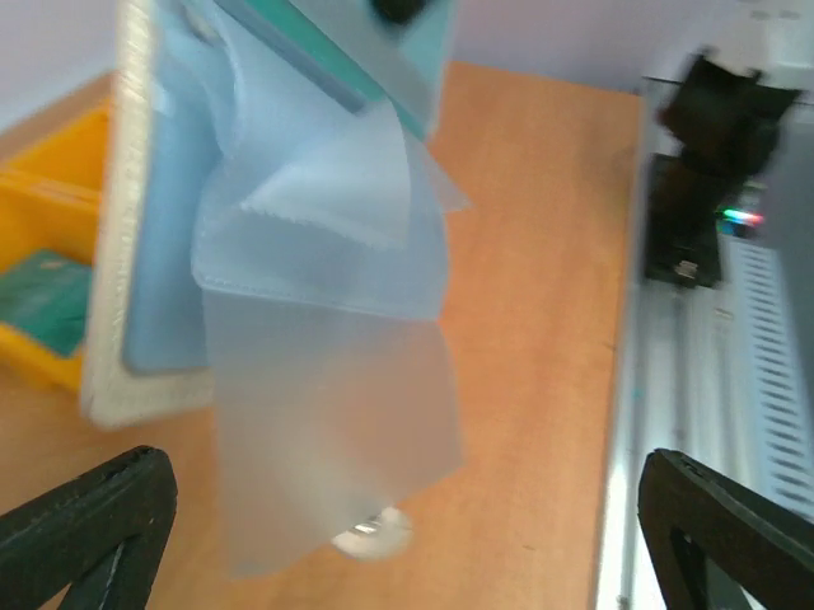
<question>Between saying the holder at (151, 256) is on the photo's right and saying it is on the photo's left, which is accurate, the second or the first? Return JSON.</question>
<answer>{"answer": "the second"}</answer>
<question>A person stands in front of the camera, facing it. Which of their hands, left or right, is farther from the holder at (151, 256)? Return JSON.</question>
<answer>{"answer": "left"}</answer>
